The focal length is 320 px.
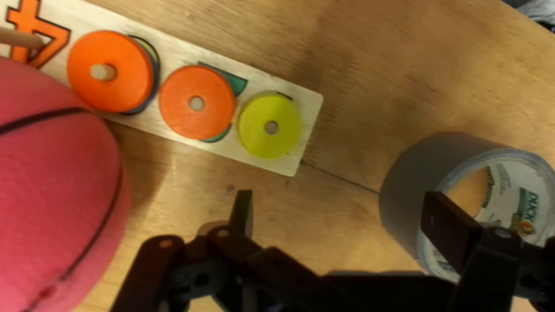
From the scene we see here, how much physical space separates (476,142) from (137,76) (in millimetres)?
192

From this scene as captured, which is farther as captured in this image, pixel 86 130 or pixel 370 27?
pixel 370 27

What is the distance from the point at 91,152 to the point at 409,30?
0.19m

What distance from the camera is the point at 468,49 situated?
0.675 ft

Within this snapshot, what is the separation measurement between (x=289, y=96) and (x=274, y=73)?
19mm

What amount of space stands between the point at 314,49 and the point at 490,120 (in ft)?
0.44

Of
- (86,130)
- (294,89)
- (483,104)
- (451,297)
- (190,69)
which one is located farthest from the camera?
(483,104)

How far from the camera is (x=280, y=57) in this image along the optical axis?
190 mm

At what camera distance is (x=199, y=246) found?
0.377 feet

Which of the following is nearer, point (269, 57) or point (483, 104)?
point (269, 57)

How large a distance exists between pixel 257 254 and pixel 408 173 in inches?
5.47

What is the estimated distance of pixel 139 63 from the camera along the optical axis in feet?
0.49

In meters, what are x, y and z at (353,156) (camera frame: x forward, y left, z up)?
(0.214, -0.050, 0.001)

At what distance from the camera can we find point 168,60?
16.9 centimetres

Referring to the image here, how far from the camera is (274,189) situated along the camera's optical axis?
0.21 meters

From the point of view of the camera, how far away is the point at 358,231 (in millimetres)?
230

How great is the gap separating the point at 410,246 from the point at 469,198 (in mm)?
80

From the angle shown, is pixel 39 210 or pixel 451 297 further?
pixel 39 210

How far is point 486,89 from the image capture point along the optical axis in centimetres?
21.5

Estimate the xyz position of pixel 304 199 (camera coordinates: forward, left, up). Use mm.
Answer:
(217, -17, -28)

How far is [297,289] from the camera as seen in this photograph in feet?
0.27

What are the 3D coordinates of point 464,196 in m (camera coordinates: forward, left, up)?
(0.236, -0.137, -0.029)

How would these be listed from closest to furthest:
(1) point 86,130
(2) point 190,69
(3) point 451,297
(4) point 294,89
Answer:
(3) point 451,297 → (1) point 86,130 → (2) point 190,69 → (4) point 294,89
